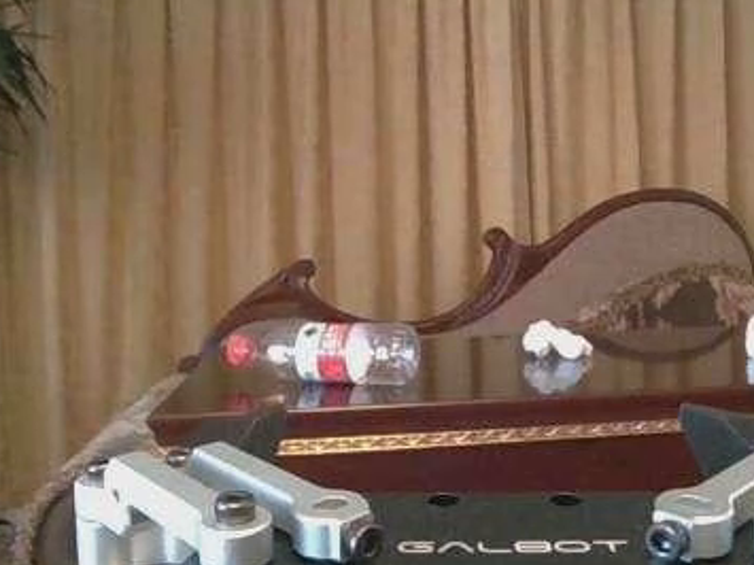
For my lab report, what is the width of the bottle?
Answer:
0.059 meters
What's the physical length of the bottle?
Answer:
0.212 meters
Along the viewing direction, how far away is the bottle?
Answer:
0.861 meters
